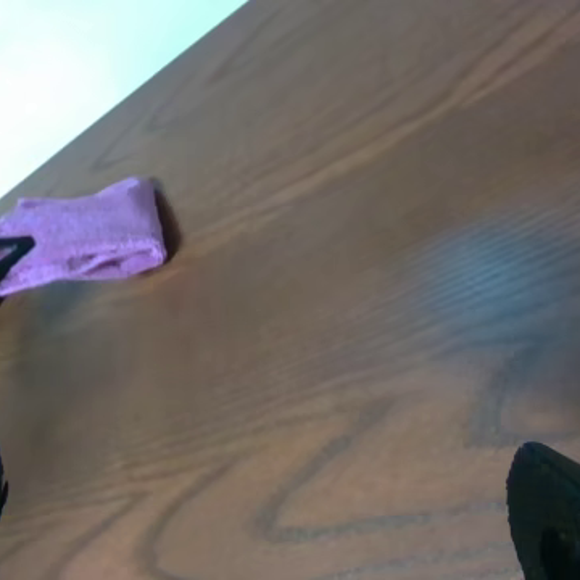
> The gripper tips — how far from the lilac cloth near [97, 232]?
A) 49.0 in
B) 16.2 in
C) 28.2 in
B) 16.2 in
